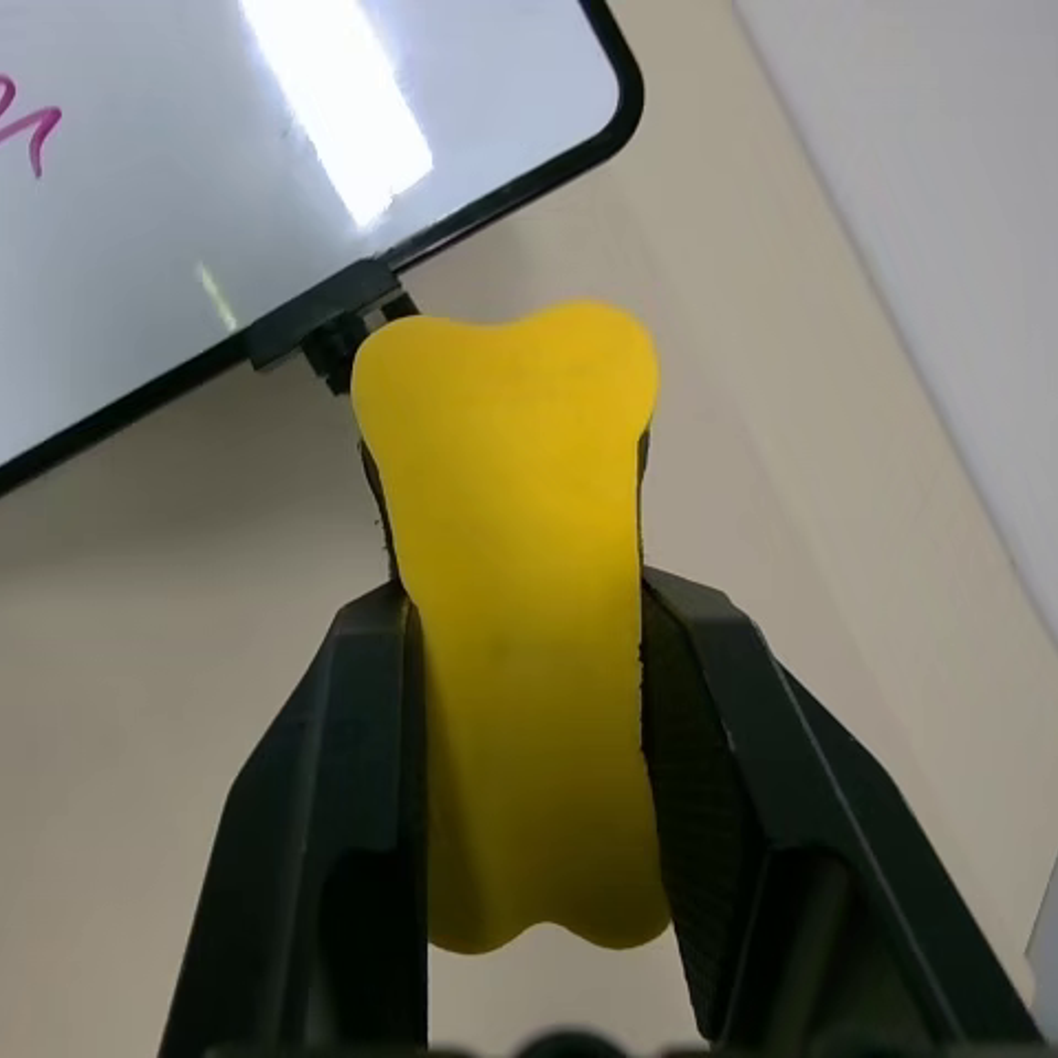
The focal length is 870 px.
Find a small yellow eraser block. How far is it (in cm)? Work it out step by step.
Position in the image: (501, 430)
Opposite edges: (503, 327), (522, 931)
Size in pixels = sqrt((522 - 503)^2 + (931 - 327)^2) = 604 px
Real size: about 6.1 cm
Depth = focal length * real size / size in pixels = 870 * 6.1 / 604 = 8.8 cm
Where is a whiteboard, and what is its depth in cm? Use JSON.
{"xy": [16, 208], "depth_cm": 17.1}
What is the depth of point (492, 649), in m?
0.085
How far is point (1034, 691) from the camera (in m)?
0.392
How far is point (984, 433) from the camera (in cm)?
38.1
